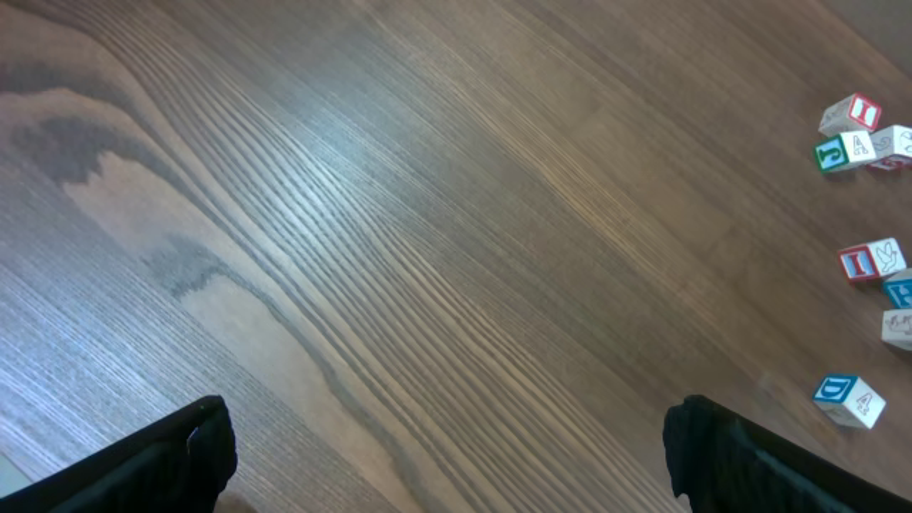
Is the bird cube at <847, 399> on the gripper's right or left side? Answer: My answer: right.
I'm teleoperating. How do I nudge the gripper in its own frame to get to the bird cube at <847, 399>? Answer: It's 12.4 inches to the right, 7.6 inches down and 8.3 inches forward.
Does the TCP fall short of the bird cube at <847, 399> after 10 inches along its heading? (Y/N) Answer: N
